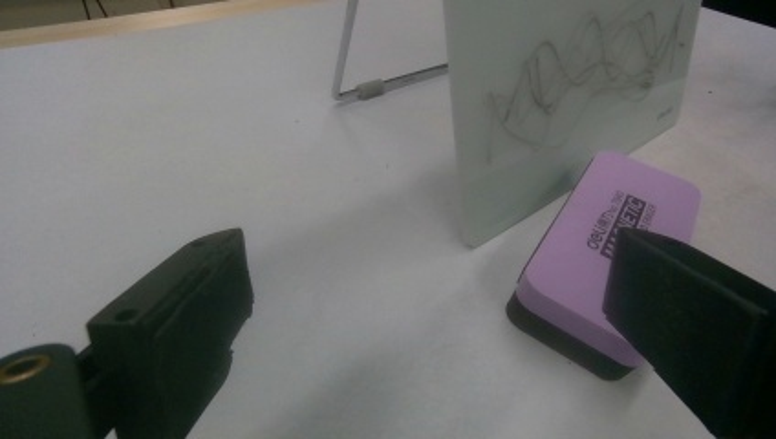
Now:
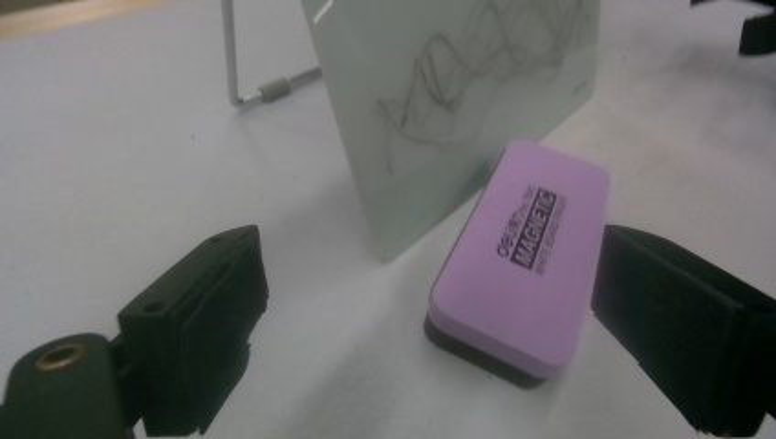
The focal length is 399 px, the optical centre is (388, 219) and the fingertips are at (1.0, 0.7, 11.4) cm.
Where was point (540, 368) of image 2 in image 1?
[630, 355]
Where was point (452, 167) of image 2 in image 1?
[541, 168]
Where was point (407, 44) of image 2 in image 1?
[520, 45]
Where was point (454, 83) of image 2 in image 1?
[554, 88]
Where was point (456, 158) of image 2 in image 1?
[545, 160]
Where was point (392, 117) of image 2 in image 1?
[498, 111]
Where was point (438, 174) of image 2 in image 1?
[528, 172]
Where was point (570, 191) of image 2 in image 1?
[658, 200]
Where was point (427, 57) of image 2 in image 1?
[534, 60]
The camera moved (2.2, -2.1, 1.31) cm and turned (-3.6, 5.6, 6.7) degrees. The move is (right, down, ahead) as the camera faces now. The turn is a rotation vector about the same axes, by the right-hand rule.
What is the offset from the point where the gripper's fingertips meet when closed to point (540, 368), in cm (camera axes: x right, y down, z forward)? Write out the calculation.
Same point in image 1: (630, 355)
Lens distortion: small
Without the rotation = (630, 355) rotated by (3.6, -5.6, -6.7) degrees = (588, 297)
Shift in y = 297 - 368 = -71 px
Pixels from centre = 297 - 219 = 78 px
Depth = (focal length * move down - pixels from centre * move ahead) / shift = (399 * (-2.1) - 78 * 1.31) / (-71) = (-837.9 - 102.18) / (-71) = -940.08 / (-71) = 13.2 cm
Right of the camera = (x - centre x) * depth / focal length = (540 - 388) * 13.2 / 399 = 5.0 cm
Down from the camera = (y - centre y) * depth / focal length = (368 - 219) * 13.2 / 399 = 4.9 cm
From the fingertips = (right, down, depth) - fingertips = (5.0, 4.9, 13.2) - (1.0, 0.7, 11.4) = (4.0, 4.2, 1.8) cm
Would the fingertips close on that exact spot? no
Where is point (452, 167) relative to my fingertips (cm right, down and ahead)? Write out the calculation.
Same point in image 1: (541, 168)
Lens distortion: small
Without the rotation = (541, 168) rotated by (3.6, -5.6, -6.7) degrees = (491, 129)
Shift in x = 491 - 452 = 39 px
Pixels from centre = 491 - 388 = 103 px
Depth = (focal length * move right - pixels from centre * move ahead) / shift = (399 * 2.2 - 103 * 1.31) / 39 = (877.8 - 134.93) / 39 = 742.87 / 39 = 19.0 cm
Right of the camera = (x - centre x) * depth / focal length = (452 - 388) * 19.0 / 399 = 3.0 cm
Down from the camera = (y - centre y) * depth / focal length = (167 - 219) * 19.0 / 399 = -2.5 cm
From the fingertips = (right, down, depth) - fingertips = (3.0, -2.5, 19.0) - (1.0, 0.7, 11.4) = (2.0, -3.2, 7.6) cm
Would the fingertips close on that exact spot? no
